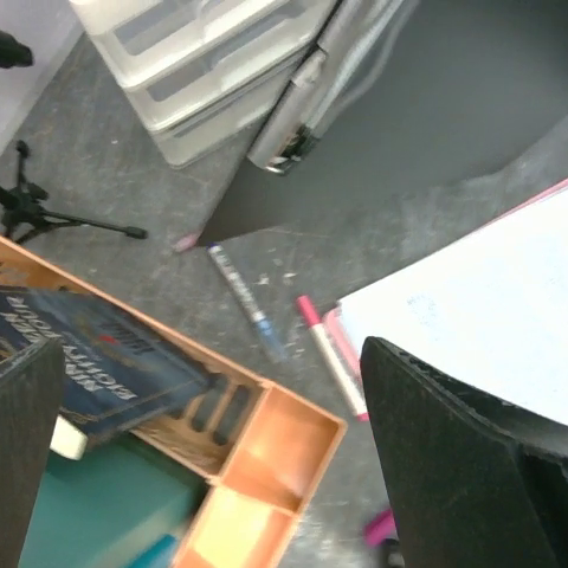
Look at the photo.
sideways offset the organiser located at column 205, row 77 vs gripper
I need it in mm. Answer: 8 left
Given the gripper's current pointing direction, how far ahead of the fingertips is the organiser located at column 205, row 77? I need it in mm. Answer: 350
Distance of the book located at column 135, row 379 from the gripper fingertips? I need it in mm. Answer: 240
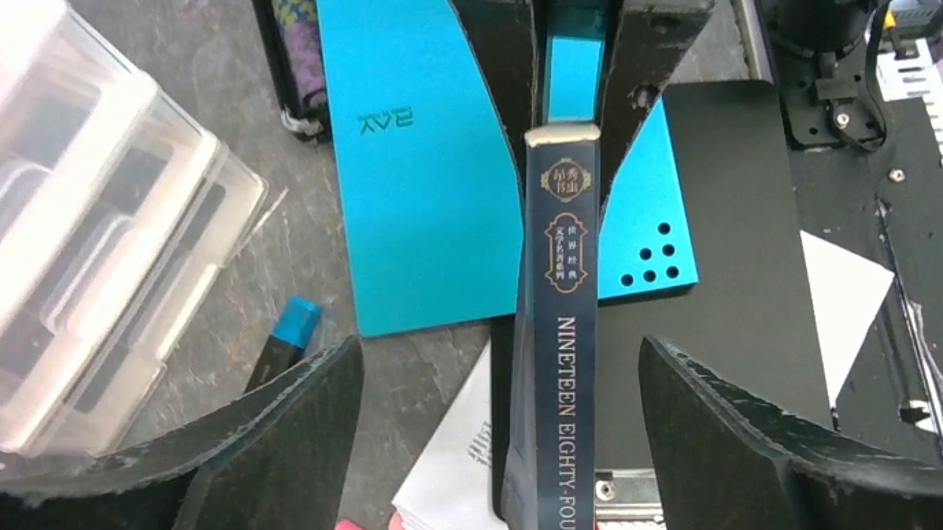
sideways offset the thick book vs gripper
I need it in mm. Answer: 13 right
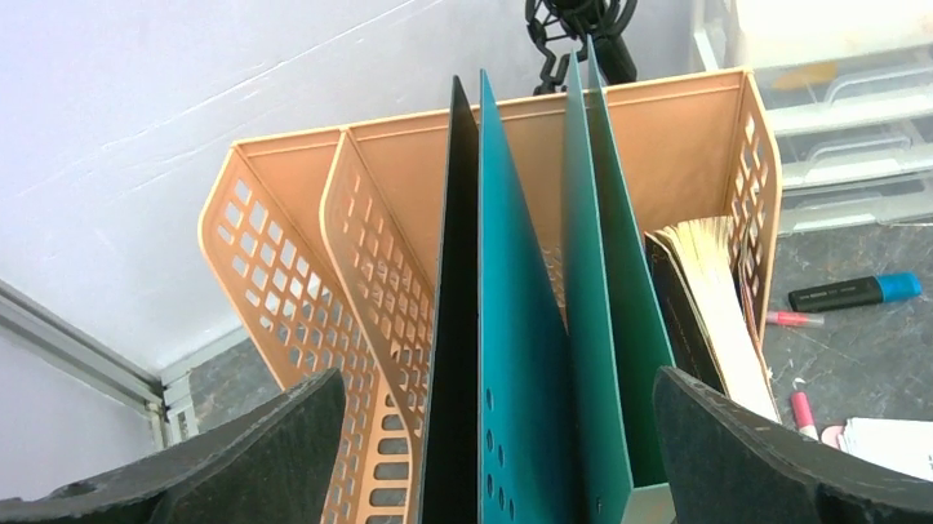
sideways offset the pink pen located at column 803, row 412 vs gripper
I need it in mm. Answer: 249 right
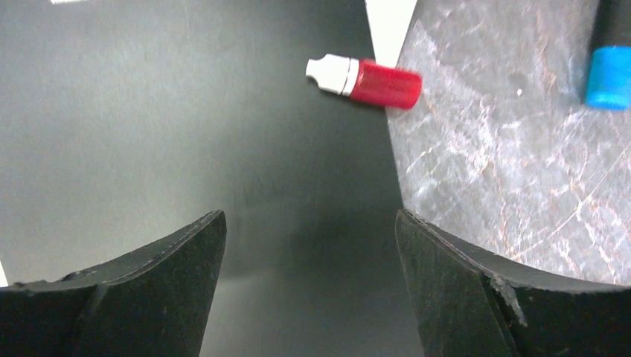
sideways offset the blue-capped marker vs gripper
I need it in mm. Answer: 173 right
